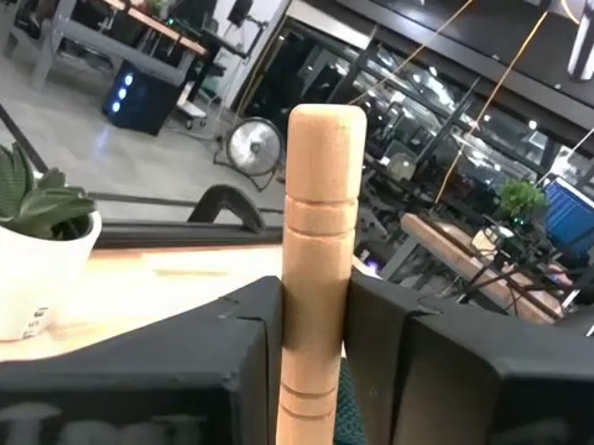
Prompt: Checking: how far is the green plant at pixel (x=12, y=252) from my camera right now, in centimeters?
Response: It's about 19.0 cm away.

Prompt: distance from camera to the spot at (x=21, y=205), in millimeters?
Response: Depth: 201 mm.

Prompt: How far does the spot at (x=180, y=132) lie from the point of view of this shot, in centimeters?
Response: Close to 399.7 cm.

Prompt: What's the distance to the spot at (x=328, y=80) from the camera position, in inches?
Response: 196.3 in, roughly.

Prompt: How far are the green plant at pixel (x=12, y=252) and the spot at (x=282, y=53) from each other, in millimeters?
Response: About 5464 mm apart.

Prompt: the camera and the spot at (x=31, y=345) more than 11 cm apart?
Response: Yes.

